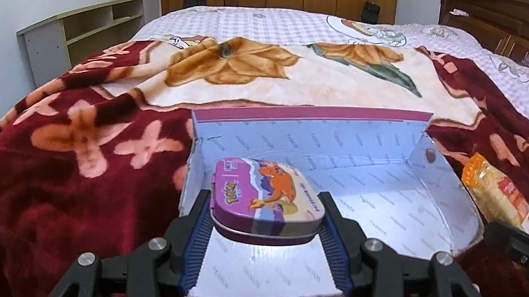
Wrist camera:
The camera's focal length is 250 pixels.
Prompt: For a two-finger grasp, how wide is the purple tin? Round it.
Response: I'd put it at 5 cm.

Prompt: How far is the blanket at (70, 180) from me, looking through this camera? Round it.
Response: It's roughly 24 cm from the lens.

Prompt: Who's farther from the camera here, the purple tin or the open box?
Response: I think the open box.

